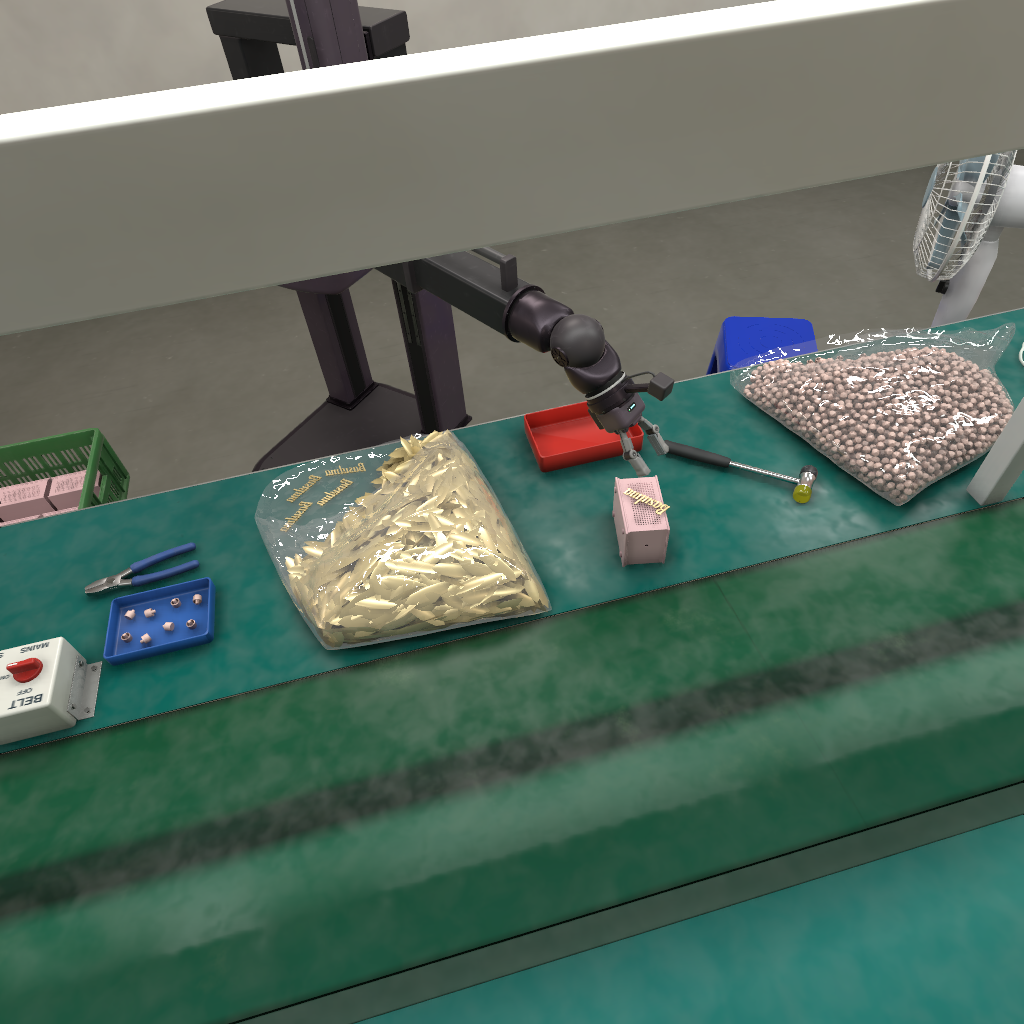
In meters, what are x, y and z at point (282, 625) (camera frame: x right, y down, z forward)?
(-0.347, 0.171, 1.064)

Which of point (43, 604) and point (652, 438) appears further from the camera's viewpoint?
point (43, 604)

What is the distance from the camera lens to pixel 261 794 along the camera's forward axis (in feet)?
2.948

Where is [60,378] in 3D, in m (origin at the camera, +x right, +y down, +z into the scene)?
(-1.790, -0.529, 2.793)

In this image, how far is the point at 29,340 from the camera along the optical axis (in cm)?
298.7

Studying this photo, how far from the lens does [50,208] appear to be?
1.191 feet

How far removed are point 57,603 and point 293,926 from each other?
2.153 ft

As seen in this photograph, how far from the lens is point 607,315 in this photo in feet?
9.377

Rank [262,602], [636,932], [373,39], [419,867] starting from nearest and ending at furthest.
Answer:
[636,932]
[419,867]
[262,602]
[373,39]

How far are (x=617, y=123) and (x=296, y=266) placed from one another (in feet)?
0.668

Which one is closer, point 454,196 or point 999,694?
point 454,196

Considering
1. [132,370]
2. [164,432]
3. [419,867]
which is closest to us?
[419,867]

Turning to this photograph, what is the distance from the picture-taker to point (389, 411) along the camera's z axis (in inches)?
83.53

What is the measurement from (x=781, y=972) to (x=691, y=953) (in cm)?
9.2

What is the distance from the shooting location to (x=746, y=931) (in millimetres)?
767

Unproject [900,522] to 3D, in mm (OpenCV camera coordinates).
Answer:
(620, 17, 1124)

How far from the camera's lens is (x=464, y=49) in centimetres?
38.5

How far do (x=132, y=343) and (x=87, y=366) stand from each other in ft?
0.646

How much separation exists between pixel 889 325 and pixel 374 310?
205.5cm

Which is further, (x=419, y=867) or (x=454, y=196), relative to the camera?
(x=419, y=867)

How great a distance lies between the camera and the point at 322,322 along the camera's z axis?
192.2 centimetres

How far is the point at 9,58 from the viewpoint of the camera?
241.1 centimetres

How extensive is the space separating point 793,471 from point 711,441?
0.149 metres
